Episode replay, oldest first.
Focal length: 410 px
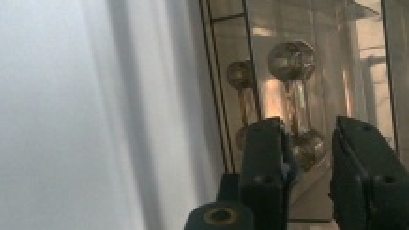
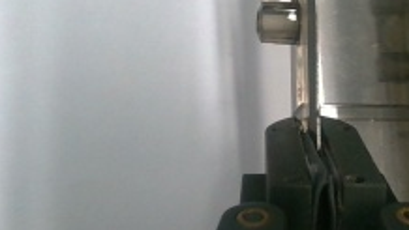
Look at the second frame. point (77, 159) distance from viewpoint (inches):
6.3
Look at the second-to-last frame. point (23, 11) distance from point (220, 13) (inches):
3.0
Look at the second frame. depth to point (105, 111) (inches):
6.4
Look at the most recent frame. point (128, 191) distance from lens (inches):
6.1
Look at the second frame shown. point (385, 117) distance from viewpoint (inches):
6.1
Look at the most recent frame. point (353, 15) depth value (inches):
6.5
